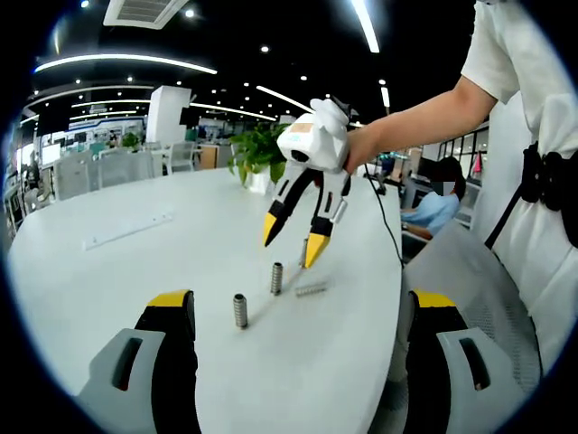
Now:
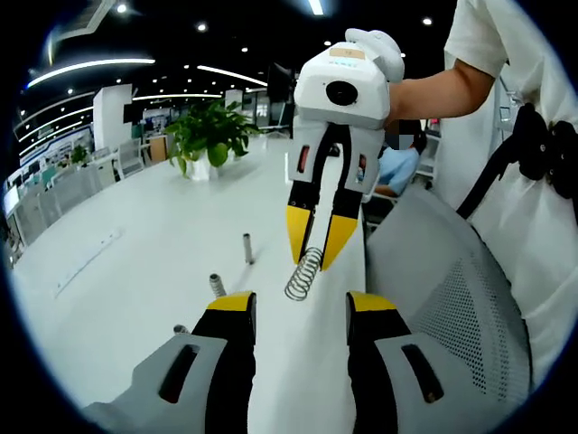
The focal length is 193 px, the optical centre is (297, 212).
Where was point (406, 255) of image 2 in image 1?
[438, 280]
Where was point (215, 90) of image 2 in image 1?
[270, 113]
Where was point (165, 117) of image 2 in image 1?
[218, 128]
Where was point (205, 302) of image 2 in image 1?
[256, 291]
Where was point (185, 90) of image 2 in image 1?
[242, 107]
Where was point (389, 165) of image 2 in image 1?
[430, 209]
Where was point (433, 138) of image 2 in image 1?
[473, 187]
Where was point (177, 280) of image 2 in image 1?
[230, 269]
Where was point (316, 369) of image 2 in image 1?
[349, 363]
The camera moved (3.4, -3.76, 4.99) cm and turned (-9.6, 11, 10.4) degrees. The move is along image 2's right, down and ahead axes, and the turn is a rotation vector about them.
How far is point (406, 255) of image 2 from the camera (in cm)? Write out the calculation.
In image 1: (438, 280)
Lens distortion: too large to triangulate
Depth by eye ~ 26.0 cm
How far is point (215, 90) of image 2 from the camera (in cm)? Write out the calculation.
In image 1: (270, 113)
Lens distortion: too large to triangulate
Depth by eye ~ 479.9 cm
